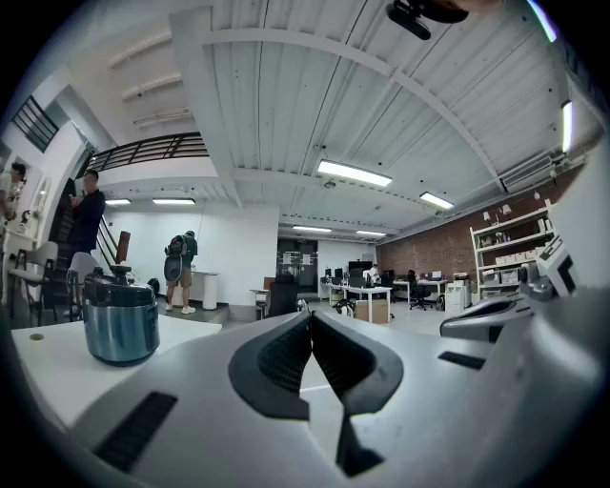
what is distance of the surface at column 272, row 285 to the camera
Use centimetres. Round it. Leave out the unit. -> 239
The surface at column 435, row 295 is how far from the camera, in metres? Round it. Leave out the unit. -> 3.42
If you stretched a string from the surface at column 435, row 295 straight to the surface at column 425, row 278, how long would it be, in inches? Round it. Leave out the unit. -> 29
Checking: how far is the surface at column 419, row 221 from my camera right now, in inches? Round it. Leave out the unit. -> 174
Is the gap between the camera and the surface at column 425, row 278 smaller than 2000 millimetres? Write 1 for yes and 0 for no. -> 0
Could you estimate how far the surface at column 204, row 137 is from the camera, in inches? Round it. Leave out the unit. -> 53
